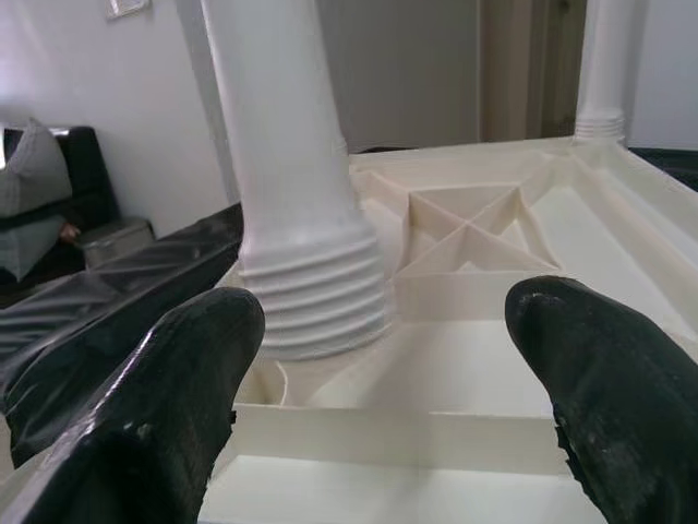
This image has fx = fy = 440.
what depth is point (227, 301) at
Maybe 9.0 cm.

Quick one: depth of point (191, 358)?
It's roughly 7.1 cm from the lens.

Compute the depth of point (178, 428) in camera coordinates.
Roughly 6.3 cm.

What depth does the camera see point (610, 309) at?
It's roughly 7.5 cm from the lens.

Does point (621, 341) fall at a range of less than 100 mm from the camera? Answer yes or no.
Yes.

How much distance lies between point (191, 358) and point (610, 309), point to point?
It comes to 7.1 cm.

